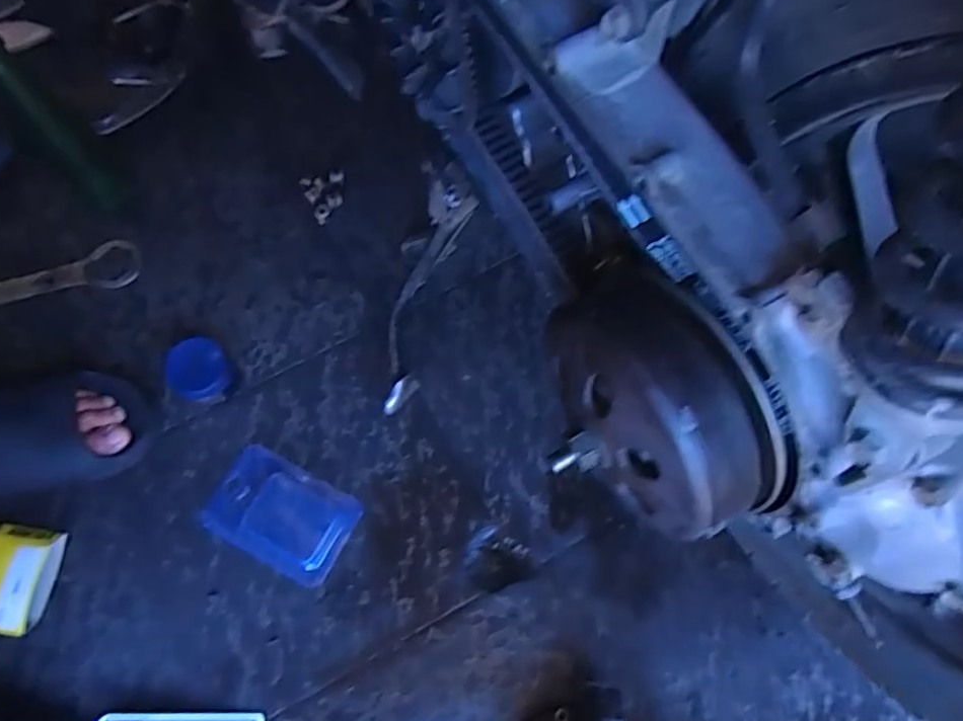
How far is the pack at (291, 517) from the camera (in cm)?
57.3
